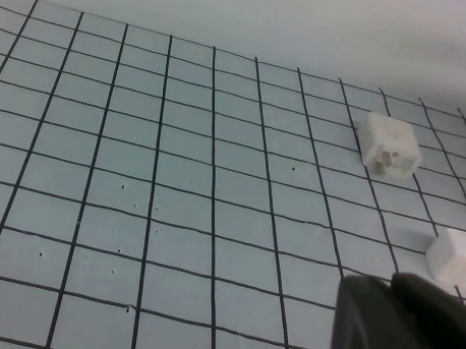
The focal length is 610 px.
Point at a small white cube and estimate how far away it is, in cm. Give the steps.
Location: (454, 253)
Edge pixels: (449, 229), (449, 284)
Apparent size = 284 - 229 = 55 px
True size ≈ 4.4 cm
Depth = focal length × true size / apparent size = 610 × 4.4 / 55 = 48.8 cm
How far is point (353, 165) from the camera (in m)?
0.59
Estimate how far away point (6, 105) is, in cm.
52.8
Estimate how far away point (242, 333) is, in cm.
40.3
